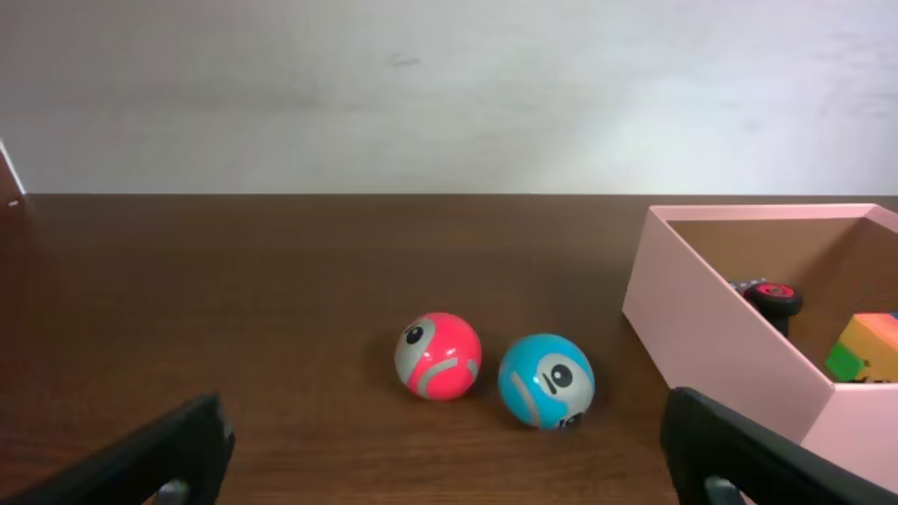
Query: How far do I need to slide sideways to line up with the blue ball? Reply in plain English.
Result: About 0.057 m to the right.
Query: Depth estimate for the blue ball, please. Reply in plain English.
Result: It's 0.267 m away.
